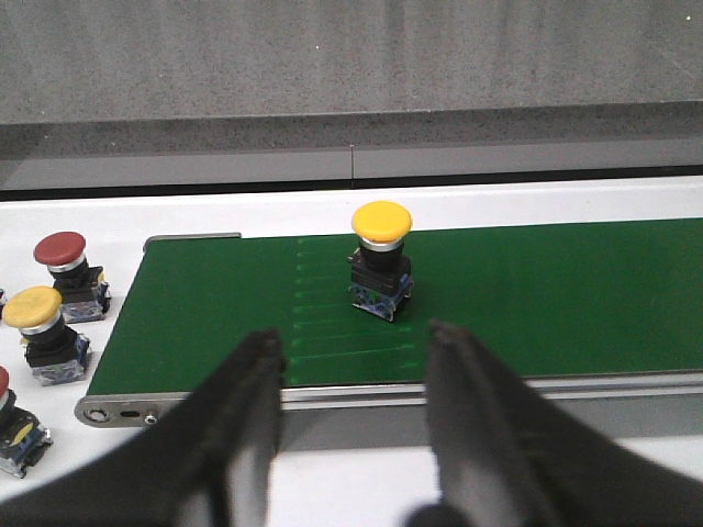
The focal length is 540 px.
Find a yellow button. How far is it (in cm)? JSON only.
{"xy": [381, 222], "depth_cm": 33.5}
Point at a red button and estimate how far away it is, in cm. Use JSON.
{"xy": [62, 247], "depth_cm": 43.1}
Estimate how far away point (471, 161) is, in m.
0.603
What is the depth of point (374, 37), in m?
0.721
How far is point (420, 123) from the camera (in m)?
0.567
